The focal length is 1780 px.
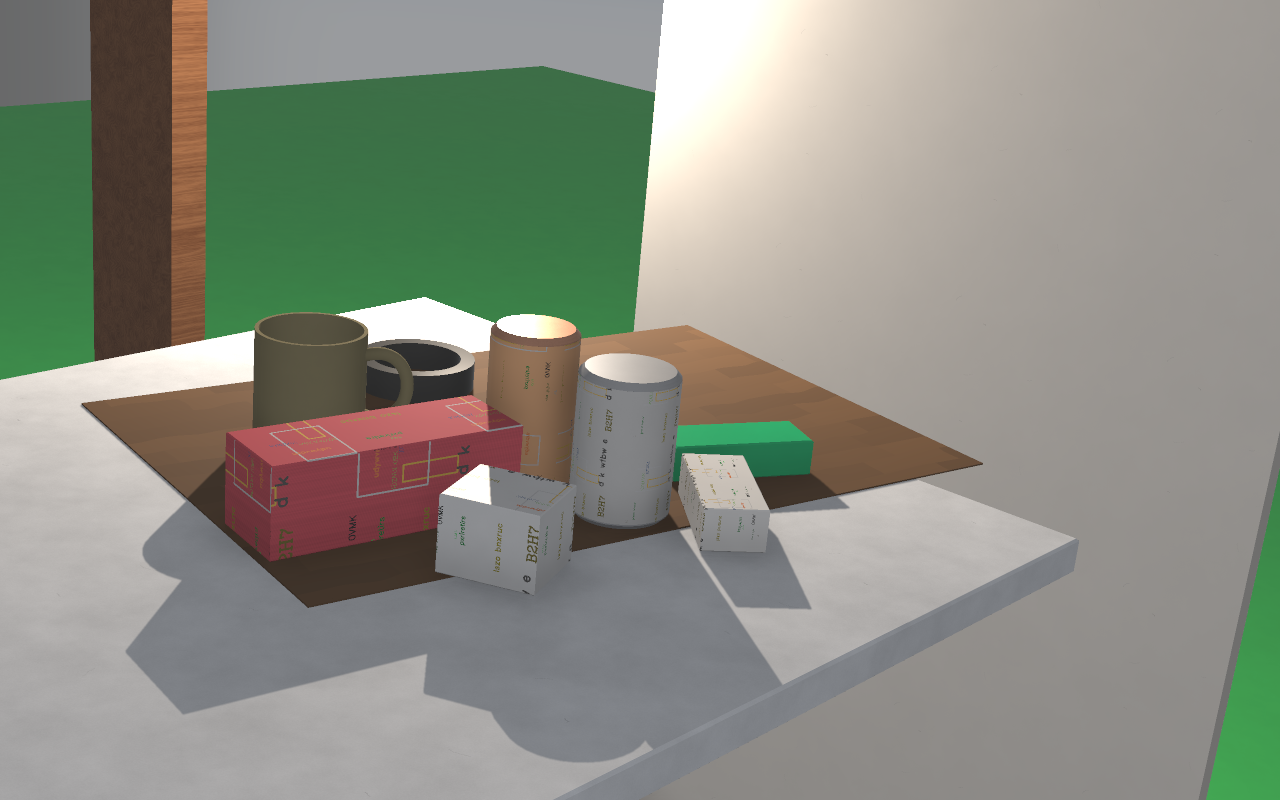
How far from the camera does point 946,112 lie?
172.2 centimetres

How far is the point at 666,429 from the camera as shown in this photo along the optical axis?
1250mm

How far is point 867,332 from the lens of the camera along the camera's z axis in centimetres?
183.4

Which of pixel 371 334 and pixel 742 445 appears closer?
pixel 742 445

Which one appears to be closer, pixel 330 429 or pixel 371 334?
pixel 330 429

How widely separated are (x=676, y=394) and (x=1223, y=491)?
24.40 inches

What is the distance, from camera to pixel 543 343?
4.152 feet

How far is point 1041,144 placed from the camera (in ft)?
5.446

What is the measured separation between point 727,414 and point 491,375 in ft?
0.960

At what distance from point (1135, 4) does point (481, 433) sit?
744mm

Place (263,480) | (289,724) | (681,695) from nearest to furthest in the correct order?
1. (289,724)
2. (681,695)
3. (263,480)

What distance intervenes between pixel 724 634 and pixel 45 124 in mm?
4983

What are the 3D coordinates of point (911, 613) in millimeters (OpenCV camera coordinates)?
(180, 141, 1179)

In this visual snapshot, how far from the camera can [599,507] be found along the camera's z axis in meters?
1.258

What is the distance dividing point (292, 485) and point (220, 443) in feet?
0.721

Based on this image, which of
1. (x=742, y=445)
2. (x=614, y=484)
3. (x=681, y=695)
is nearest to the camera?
(x=681, y=695)

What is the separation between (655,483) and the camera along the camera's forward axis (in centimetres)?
125.9

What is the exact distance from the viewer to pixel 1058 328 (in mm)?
1685

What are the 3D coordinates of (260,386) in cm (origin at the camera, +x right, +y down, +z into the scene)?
(-28.5, -1.0, 133.8)

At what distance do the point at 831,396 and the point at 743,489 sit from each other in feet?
1.113

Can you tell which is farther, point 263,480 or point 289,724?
point 263,480

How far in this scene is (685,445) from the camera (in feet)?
4.442

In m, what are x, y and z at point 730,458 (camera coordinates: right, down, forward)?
(0.067, 0.044, 1.326)
